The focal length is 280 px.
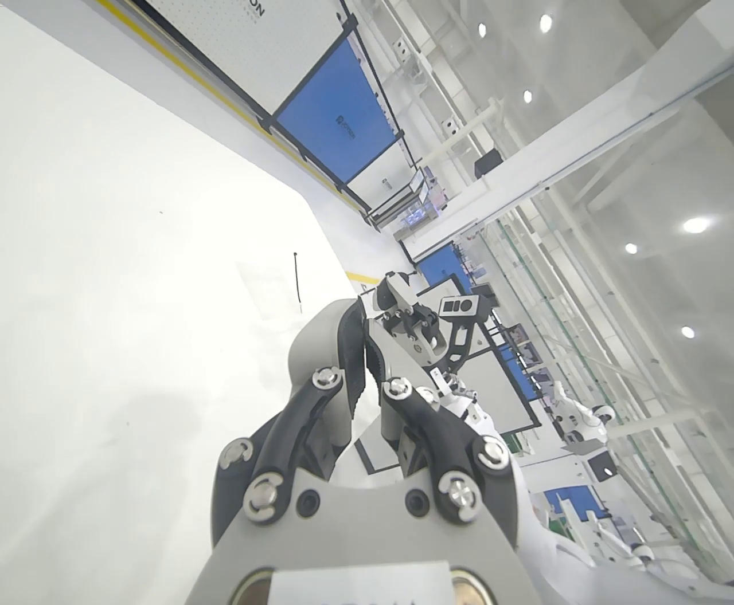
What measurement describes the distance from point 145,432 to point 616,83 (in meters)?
4.292

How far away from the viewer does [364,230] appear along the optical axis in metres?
3.275

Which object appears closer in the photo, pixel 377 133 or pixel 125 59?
pixel 125 59

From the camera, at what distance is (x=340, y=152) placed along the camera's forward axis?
265.7cm

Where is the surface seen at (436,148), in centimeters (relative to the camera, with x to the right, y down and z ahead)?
(117.7, -278.0, 415.3)

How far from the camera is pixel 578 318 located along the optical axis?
4.172 metres

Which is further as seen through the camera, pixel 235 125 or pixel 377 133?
pixel 377 133

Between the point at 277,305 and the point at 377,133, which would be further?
the point at 377,133

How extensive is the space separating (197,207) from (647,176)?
440.7 centimetres

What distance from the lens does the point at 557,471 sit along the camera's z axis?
6.372 feet

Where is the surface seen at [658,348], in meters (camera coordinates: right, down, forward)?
(4.191, 0.398, 3.552)

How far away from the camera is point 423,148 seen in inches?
164.50

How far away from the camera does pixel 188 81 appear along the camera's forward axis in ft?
5.087

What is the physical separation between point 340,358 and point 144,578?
20.0 cm

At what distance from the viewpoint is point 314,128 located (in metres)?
2.322

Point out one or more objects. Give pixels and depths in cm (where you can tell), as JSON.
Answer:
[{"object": "tray", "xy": [258, 292], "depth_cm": 37.2}, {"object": "loose zip tie", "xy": [297, 281]}]

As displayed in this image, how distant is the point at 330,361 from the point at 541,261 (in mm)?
5270

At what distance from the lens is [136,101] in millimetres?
340
